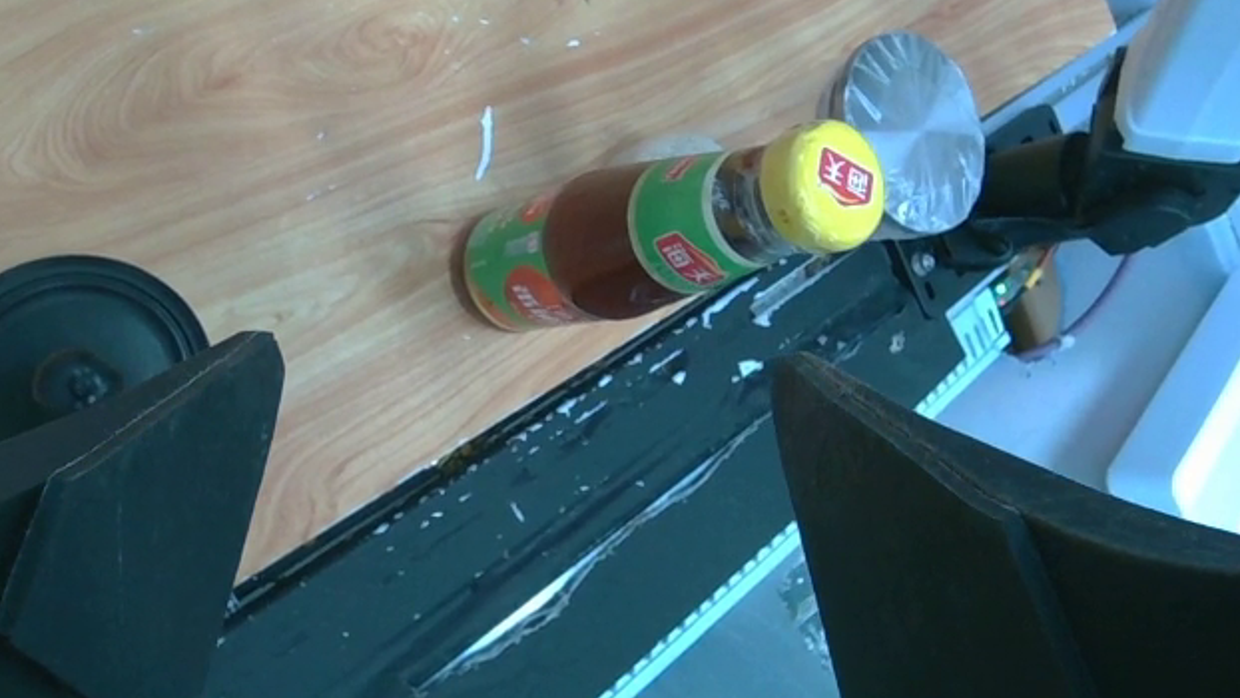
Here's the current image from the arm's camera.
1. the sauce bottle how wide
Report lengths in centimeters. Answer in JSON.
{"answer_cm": 4}
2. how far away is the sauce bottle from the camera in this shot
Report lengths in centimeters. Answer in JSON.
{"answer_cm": 25}
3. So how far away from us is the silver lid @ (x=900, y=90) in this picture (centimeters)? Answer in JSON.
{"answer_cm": 28}
